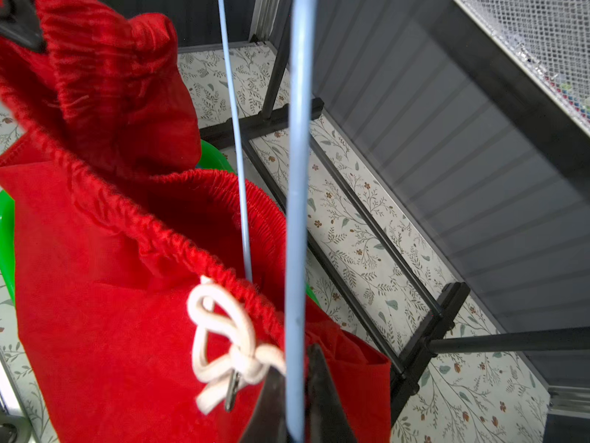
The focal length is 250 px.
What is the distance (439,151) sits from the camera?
55.0 cm

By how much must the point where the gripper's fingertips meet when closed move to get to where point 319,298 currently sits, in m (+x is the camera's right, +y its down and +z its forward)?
(0.042, 0.082, 0.361)

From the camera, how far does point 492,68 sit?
0.426 metres

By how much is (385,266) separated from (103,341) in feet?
1.626

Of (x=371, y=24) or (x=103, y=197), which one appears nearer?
(x=103, y=197)

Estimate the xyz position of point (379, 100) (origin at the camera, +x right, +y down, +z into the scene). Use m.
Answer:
(0.209, -0.280, 0.604)

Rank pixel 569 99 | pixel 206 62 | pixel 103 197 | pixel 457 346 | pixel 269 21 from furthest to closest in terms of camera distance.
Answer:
pixel 269 21 > pixel 206 62 > pixel 457 346 > pixel 569 99 > pixel 103 197

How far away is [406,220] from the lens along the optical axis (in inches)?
24.54

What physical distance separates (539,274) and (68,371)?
0.744 meters

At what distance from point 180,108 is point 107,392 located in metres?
0.175

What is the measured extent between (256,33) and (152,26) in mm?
778

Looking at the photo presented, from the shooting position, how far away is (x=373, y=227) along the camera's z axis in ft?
1.828

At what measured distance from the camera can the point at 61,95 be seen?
122 mm

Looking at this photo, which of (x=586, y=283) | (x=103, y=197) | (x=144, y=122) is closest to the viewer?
(x=103, y=197)

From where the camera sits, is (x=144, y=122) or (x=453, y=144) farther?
(x=453, y=144)

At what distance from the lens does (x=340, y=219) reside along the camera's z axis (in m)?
0.552

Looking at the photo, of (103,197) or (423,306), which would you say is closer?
(103,197)

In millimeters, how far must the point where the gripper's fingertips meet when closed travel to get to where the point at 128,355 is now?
129

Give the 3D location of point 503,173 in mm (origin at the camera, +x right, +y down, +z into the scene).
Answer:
(415, -89, 479)

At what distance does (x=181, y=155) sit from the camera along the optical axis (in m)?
0.179

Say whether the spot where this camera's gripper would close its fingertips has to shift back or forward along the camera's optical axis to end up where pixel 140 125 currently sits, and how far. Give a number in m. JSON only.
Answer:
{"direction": "forward", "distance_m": 0.060}

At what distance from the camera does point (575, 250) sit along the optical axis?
0.446 meters

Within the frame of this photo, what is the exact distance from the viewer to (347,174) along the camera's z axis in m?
0.621

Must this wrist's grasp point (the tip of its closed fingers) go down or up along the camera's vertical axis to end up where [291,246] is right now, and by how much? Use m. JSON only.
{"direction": "up", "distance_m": 0.044}

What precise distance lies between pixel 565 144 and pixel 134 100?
603 millimetres

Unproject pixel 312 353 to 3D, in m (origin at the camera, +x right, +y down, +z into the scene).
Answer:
(0.006, 0.042, 0.086)
